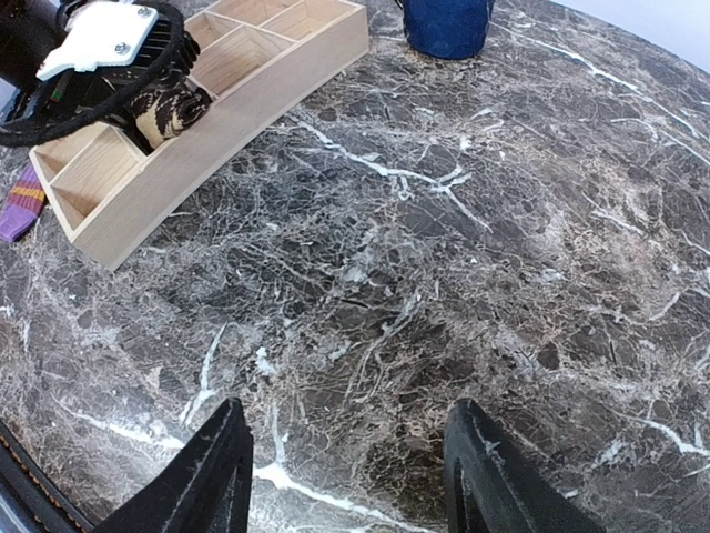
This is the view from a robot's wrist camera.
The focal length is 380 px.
<question>To tow the dark blue mug seen at [442, 28] farther from the sock seen at [26, 202], which way should the robot drag it, left or right?
(A) right
(B) left</question>
<answer>(A)</answer>
<question>If the dark blue mug seen at [442, 28] tows the sock seen at [26, 202] behind it, which way is the pair heading in the image, right or left?
(A) right
(B) left</question>
<answer>(A)</answer>
<question>Sweeping upward from the bottom border of the picture, would the sock seen at [26, 202] be reached before the dark blue mug seen at [442, 28]?
(A) yes
(B) no</question>
<answer>(A)</answer>
